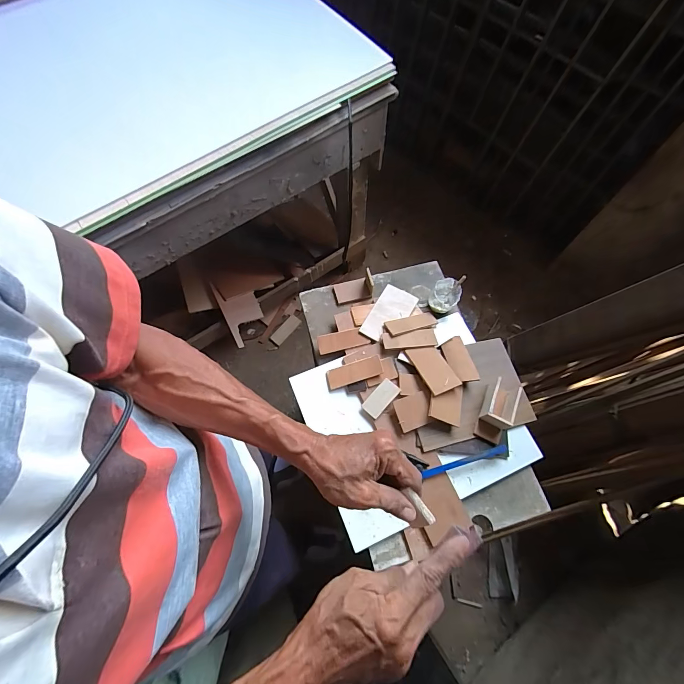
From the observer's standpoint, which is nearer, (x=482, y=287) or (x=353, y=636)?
(x=353, y=636)

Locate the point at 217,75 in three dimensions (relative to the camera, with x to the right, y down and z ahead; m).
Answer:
(-0.431, -0.920, 1.158)

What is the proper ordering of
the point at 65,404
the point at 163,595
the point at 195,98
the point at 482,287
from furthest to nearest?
the point at 482,287 > the point at 195,98 > the point at 163,595 > the point at 65,404

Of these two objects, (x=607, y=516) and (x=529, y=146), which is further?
(x=529, y=146)

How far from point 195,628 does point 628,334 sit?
88.8 cm

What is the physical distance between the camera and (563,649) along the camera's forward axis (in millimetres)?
841

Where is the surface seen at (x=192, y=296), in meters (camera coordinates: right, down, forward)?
(-0.530, -0.163, 1.194)

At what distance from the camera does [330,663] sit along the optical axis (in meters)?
0.26

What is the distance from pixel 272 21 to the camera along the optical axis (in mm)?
975

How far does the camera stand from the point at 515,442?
0.66 m

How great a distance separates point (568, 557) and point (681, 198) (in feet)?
3.77

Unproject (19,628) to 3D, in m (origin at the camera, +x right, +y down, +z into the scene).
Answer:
(-0.146, 0.130, 0.152)

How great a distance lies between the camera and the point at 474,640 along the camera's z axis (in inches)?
39.94

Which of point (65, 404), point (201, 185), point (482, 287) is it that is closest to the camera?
point (65, 404)

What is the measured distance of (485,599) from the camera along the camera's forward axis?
104.7cm

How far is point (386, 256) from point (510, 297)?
1.990 feet

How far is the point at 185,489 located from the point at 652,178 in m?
1.45

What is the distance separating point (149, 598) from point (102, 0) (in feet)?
4.71

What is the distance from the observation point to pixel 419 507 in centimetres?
32.3

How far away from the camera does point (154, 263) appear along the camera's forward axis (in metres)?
0.79

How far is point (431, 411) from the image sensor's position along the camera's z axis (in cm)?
63.1

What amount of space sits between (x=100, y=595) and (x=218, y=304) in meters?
1.09
